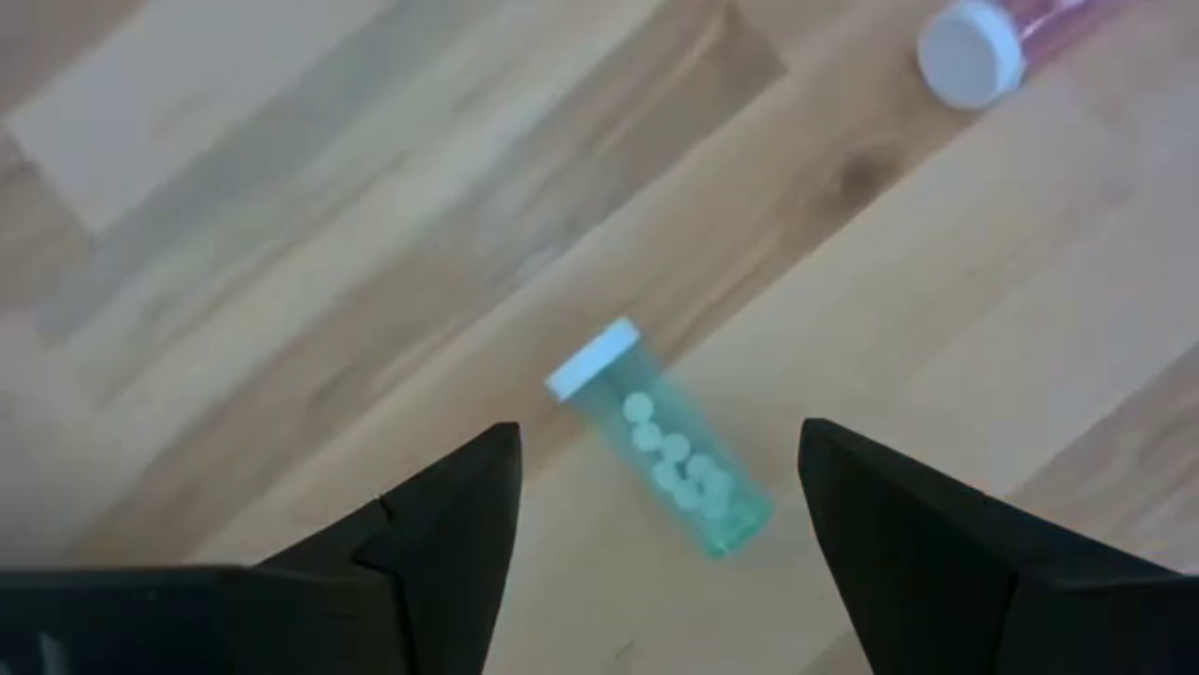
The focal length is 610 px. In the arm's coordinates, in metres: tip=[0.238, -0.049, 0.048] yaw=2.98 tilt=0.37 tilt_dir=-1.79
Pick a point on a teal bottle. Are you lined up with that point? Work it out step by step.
Teal bottle: at (660, 443)
Spot straight below the gripper: (637, 416)
Offset right in the image ≈ 0.006 m
Offset up in the image ≈ -0.008 m
Image right, in the arm's axes = (cos(yaw), sin(yaw)) = (cos(2.98), sin(2.98)) = (-0.987, 0.161)
Image up, in the arm's axes = (-sin(yaw), cos(yaw)) = (-0.161, -0.987)
Move = offset right × image right + offset up × image up = 0.006 × (-0.987, 0.161) + (-0.008) × (-0.161, -0.987) = (-0.005, 0.009) m
Target = tip + move = (0.238, -0.049) + (-0.005, 0.009) = (0.233, -0.040) m
Distance to move = √((-0.005)² + 0.009²) = 0.010 m
Lined up (within 0.02 m)? 0.010 < 0.02, so yes
